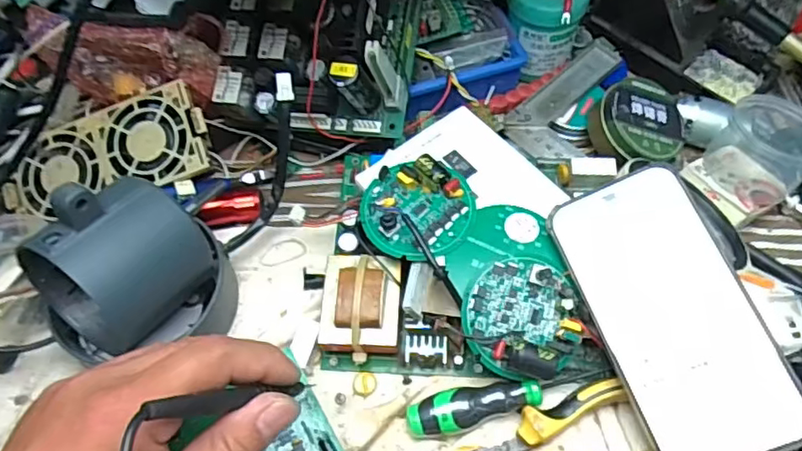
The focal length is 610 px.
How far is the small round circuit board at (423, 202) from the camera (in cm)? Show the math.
Endpoints: (358, 208), (476, 207)
Actual size: about 7.3 cm
Size in pixels = sqrt((476 - 358)^2 + (208 - 207)^2) = 118 px
Distance = focal length * actual size / size in pixels = 610 * 7.3 / 118 = 37.7 cm
